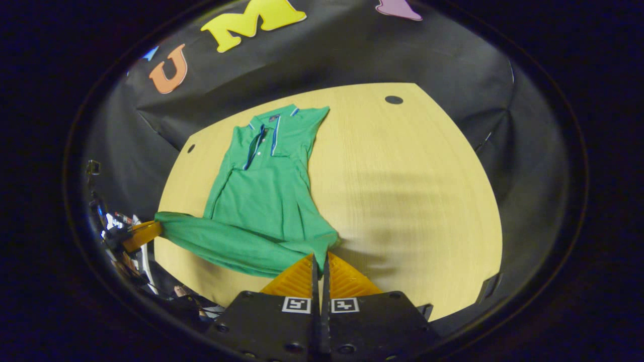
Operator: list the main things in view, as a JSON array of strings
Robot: ["green garment with a collar", "light wood table", "black and orange gripper with square markers", "second orange gripper tip at left", "colored cutout letters", "black backdrop"]
Operator: How far are point 452,208 and the point @ 261,201 from each other in inches?
Robot: 14.2
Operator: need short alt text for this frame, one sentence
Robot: A robot gripper holds the edge of a green collared garment laid out on a light wood table, with colorful letters on a black backdrop behind.
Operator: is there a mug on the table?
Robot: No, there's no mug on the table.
